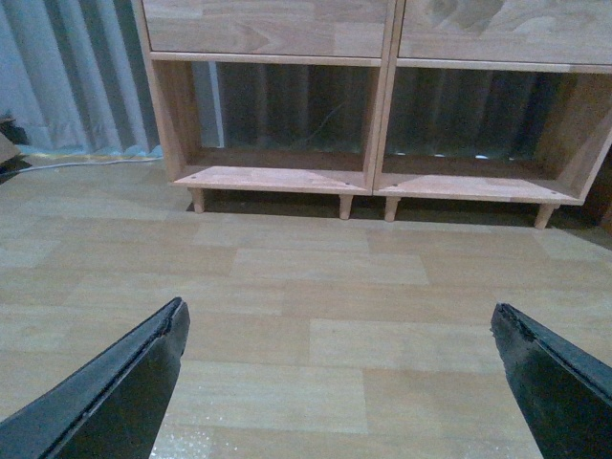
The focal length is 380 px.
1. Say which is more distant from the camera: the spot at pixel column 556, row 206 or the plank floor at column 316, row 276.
the spot at pixel column 556, row 206
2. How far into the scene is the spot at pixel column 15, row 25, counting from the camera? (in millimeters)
~1303 mm
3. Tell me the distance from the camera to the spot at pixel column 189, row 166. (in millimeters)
~1246 mm
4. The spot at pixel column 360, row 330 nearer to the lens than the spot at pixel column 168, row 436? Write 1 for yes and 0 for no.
0
